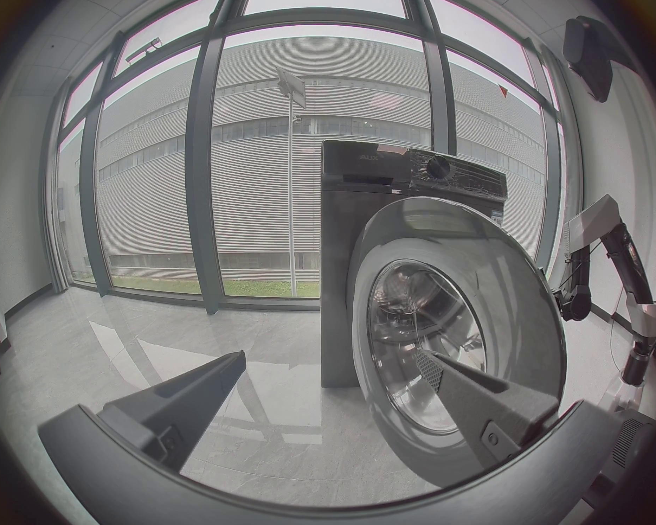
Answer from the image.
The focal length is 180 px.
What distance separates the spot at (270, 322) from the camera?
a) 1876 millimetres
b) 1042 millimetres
b
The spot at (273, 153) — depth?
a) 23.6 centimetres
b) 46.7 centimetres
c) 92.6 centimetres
c
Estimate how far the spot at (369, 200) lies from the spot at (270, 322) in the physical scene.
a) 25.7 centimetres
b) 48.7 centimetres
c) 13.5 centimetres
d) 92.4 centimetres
d
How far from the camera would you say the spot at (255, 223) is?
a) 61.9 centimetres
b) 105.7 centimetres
b
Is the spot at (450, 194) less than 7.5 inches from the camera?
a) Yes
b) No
b
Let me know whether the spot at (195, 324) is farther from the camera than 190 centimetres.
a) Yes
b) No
b
